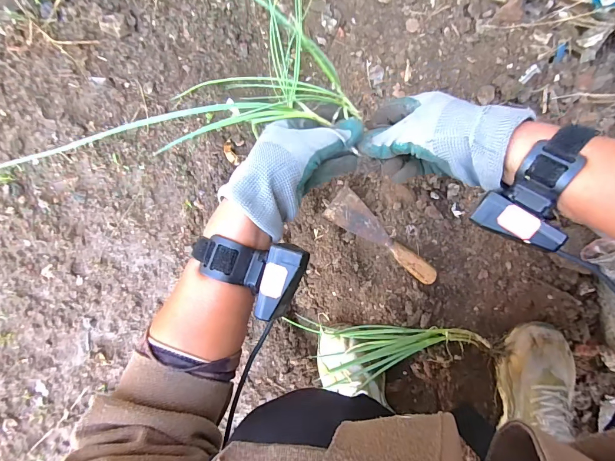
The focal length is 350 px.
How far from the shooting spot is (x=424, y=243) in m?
0.535

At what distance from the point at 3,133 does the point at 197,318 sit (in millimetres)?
631

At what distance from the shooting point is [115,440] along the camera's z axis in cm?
25.6

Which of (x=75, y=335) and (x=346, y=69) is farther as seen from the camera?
(x=75, y=335)

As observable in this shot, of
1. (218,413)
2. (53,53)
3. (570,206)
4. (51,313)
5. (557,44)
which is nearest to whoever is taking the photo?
(570,206)

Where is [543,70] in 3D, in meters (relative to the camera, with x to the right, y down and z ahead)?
(0.337, -0.228, 0.495)

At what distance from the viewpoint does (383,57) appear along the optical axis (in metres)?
0.517

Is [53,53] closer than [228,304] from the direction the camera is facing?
No

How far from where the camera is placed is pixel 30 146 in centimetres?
63.2

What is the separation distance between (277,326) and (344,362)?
0.426ft

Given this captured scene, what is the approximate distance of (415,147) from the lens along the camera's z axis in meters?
0.326

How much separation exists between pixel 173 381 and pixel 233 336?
59 mm

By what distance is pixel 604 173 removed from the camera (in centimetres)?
24.1

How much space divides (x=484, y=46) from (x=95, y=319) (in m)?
0.810

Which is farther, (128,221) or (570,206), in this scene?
(128,221)

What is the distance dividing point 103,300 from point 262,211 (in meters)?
0.521

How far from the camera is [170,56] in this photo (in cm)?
58.8

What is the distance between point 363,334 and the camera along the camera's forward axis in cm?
54.2

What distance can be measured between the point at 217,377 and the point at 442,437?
0.194m

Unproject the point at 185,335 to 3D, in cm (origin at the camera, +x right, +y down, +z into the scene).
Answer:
(-10.2, 8.8, 28.9)

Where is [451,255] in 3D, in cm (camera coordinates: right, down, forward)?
(22.3, 3.9, 53.7)

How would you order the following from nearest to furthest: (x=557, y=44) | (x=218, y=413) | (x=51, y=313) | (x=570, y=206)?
(x=570, y=206) < (x=218, y=413) < (x=557, y=44) < (x=51, y=313)

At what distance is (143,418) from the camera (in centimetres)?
25.8
